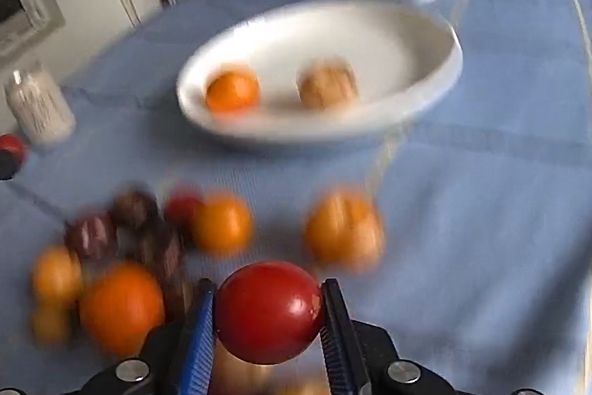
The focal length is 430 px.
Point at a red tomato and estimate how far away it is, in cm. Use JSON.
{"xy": [268, 304], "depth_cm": 10.7}
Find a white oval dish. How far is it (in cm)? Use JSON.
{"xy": [403, 54], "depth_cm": 38.8}
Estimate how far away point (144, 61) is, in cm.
57.3
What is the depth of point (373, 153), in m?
0.301
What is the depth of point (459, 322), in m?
0.191
